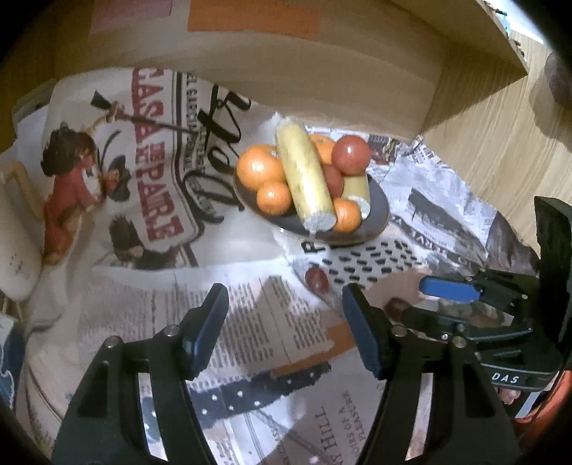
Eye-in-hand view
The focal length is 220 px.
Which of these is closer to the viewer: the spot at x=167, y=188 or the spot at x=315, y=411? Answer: The spot at x=315, y=411.
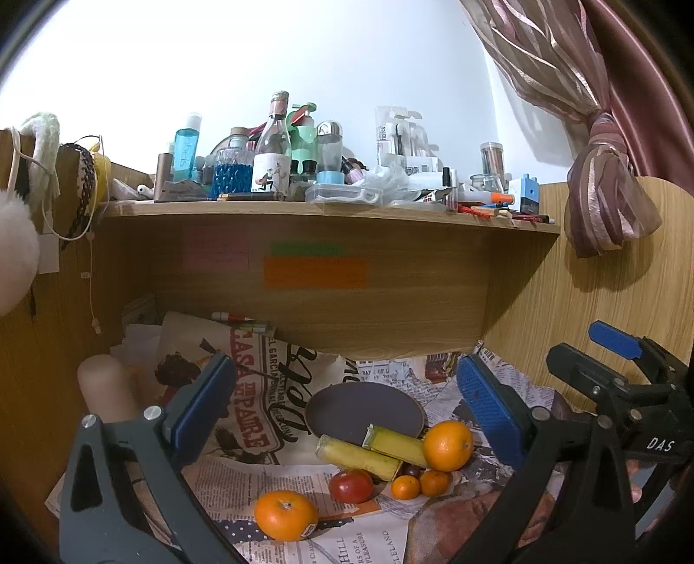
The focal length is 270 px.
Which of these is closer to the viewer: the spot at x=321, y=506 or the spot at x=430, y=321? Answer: The spot at x=321, y=506.
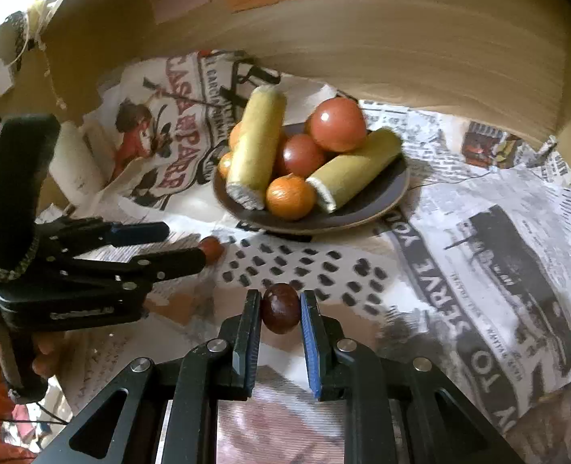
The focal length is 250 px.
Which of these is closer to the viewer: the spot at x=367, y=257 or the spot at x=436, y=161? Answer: The spot at x=367, y=257.
